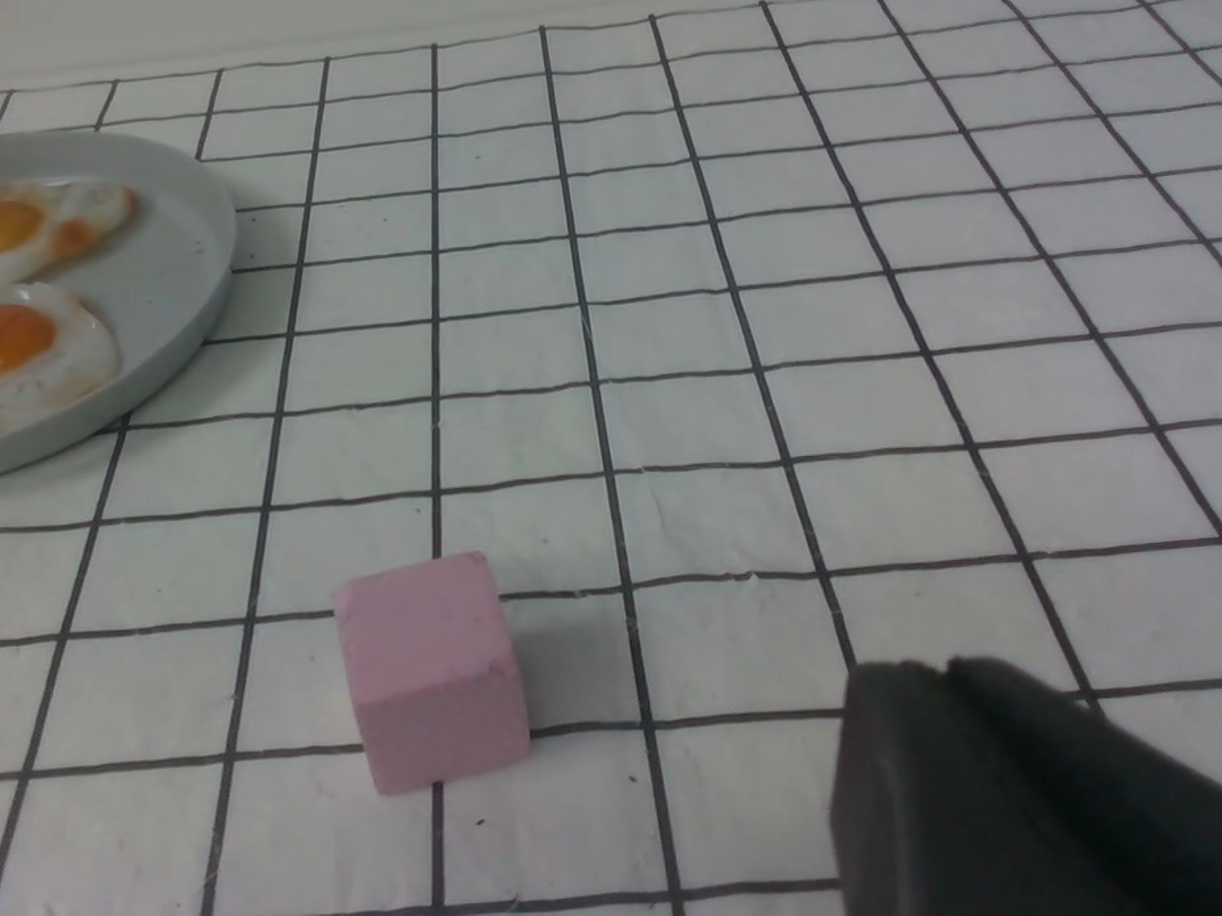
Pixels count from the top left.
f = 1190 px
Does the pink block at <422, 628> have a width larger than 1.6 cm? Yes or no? Yes
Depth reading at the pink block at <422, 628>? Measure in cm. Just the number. 25.1
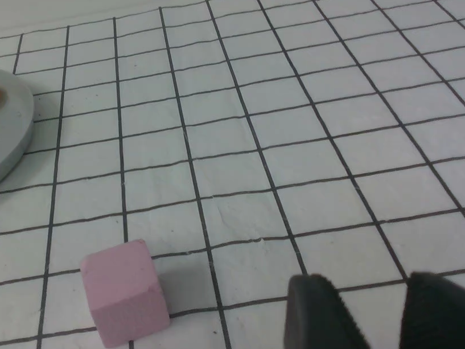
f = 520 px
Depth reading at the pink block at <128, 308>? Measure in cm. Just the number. 24.4
